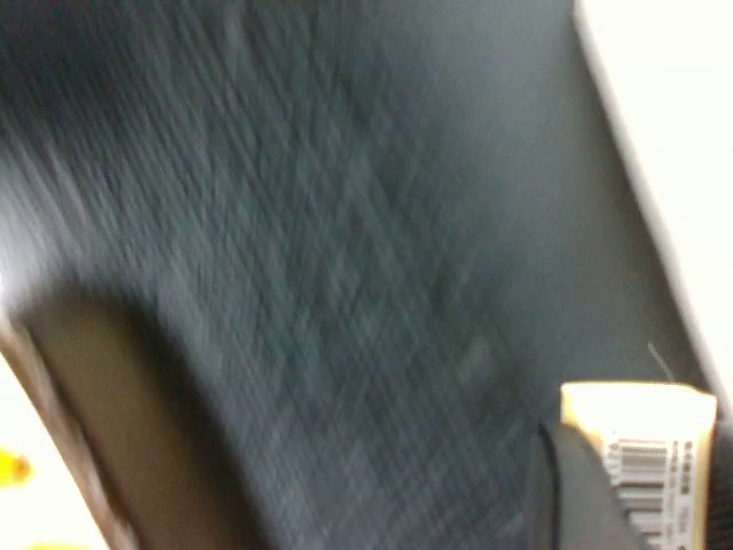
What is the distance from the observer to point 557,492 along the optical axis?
0.300ft

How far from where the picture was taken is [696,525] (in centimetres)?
10.7

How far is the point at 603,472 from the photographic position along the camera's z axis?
3.79 inches

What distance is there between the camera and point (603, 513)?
0.085 meters
